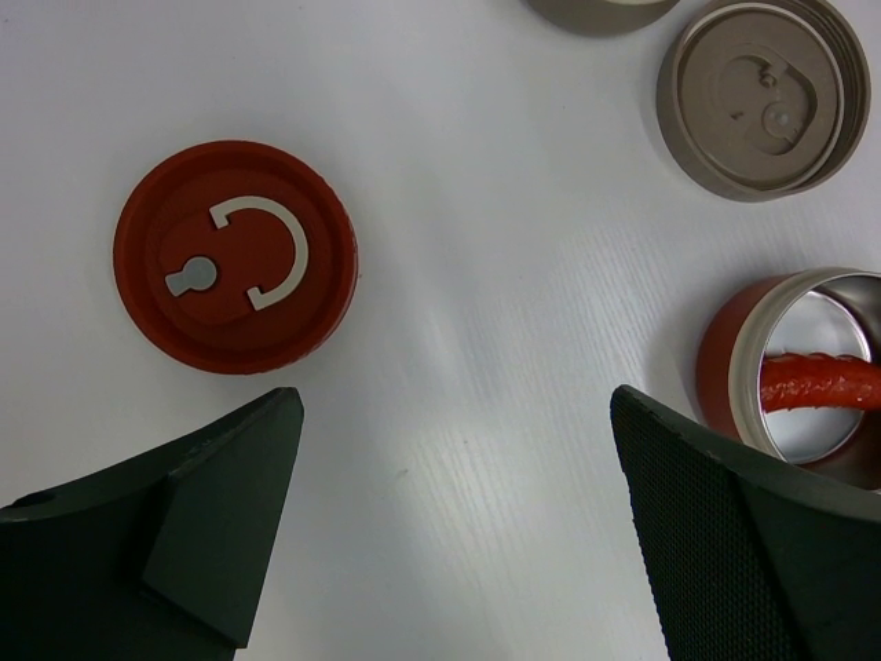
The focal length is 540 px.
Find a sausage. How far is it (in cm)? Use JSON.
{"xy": [818, 379], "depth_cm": 27.4}
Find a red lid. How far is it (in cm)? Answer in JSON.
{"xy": [237, 251], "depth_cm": 26.1}
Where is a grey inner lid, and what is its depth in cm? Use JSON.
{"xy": [760, 81], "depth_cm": 30.1}
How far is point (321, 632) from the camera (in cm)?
28.0
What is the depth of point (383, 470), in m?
0.28
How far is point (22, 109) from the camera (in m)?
0.26
